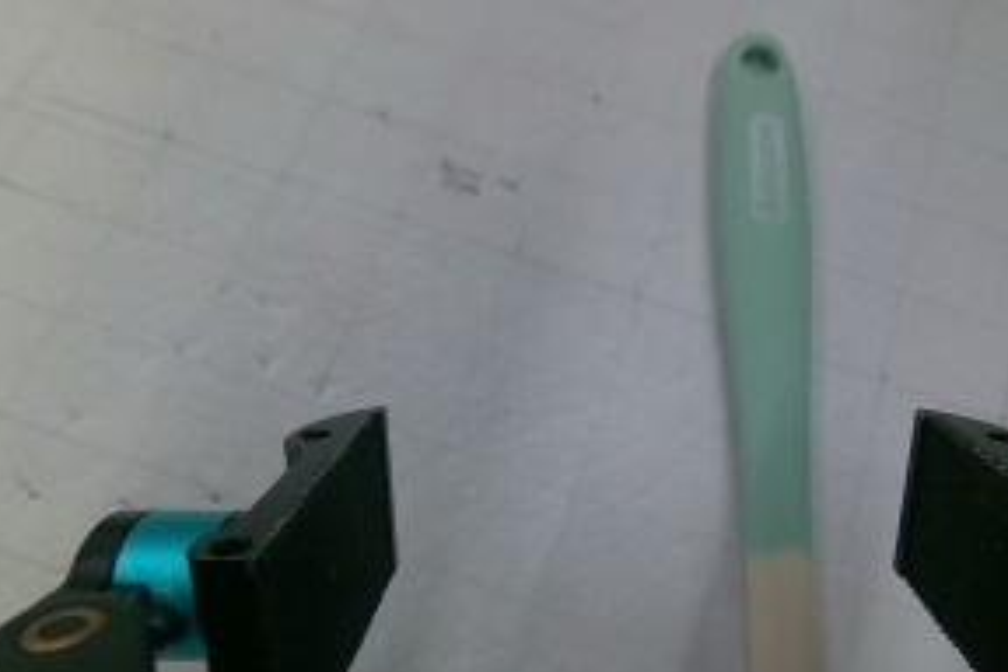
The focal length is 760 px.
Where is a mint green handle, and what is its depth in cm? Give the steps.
Location: (761, 204)
Edge pixels: (720, 296), (811, 293)
Size in the image = √((811 - 720)² + (296 - 293)²) = 91 px
Actual size ≈ 1.7 cm
Distance = focal length × actual size / size in the image = 760 × 1.7 / 91 = 14.2 cm
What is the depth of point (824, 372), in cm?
14.1
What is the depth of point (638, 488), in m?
0.13
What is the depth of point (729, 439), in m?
0.14
